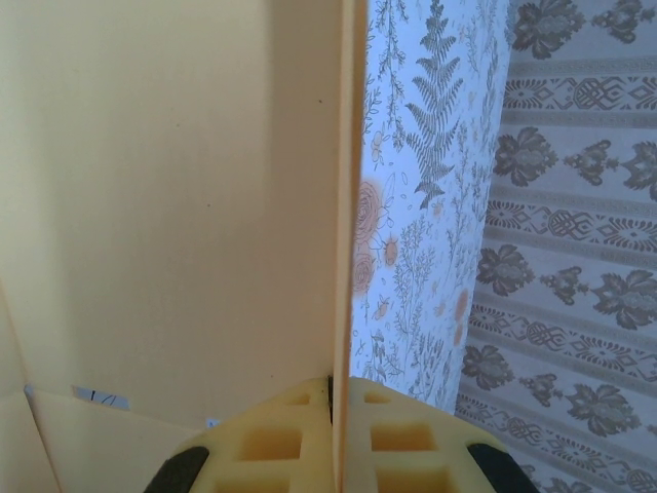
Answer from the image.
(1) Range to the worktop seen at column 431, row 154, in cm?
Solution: That's 32.2 cm.
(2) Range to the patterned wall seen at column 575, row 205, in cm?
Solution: That's 44.9 cm.
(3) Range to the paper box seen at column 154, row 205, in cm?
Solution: That's 9.6 cm.
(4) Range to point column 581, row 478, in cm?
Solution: That's 49.8 cm.
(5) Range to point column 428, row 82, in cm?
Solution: That's 29.3 cm.
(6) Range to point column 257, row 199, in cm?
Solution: That's 8.7 cm.
